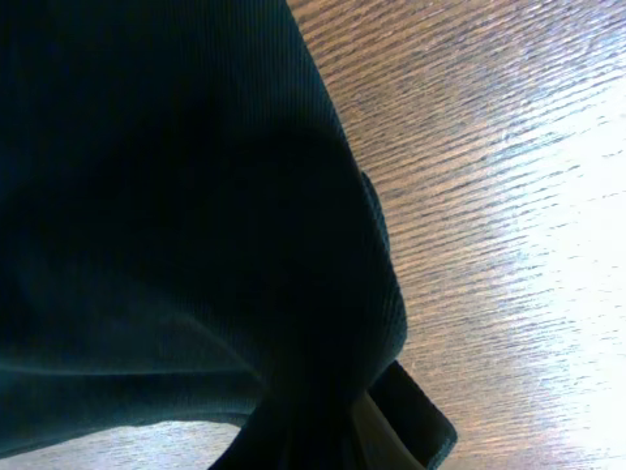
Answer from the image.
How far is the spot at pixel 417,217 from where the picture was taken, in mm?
109 mm.
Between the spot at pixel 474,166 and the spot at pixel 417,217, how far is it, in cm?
1.8 cm.
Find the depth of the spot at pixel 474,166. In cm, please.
10.0 cm.
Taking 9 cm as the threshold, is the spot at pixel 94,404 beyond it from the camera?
Yes.
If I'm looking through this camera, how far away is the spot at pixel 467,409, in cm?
14.3 cm.
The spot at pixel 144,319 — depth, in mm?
132 mm.
